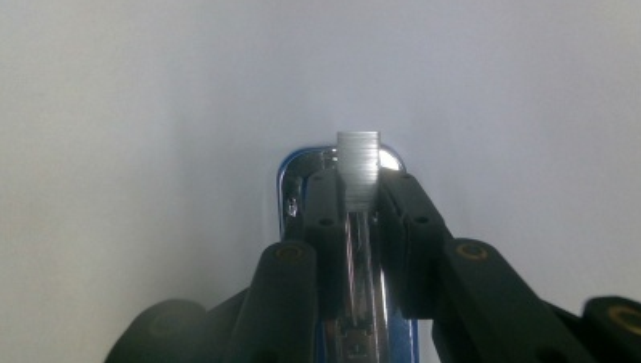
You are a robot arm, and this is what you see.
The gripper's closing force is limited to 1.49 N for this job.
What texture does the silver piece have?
Fine parallel ridges
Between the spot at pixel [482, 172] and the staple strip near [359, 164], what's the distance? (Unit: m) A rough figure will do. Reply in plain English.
Taking depth into account, the spot at pixel [482, 172] and the staple strip near [359, 164] are 0.08 m apart.
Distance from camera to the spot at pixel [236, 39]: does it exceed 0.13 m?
Yes.
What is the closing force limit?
The closing force limit is 1.49 N.
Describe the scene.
A black two-fingered gripper holds a small ridged silver strip. Below it is a shiny metallic object with blue edges, resting on a plain, pale surface.
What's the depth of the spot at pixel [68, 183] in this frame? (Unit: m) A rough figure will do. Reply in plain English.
Seen from the camera, the spot at pixel [68, 183] lies at a depth of 0.17 m.
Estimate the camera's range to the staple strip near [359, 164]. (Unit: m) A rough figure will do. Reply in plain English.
The staple strip near [359, 164] has a depth from the camera of 0.10 m.
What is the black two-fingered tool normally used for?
Gripping and moving objects
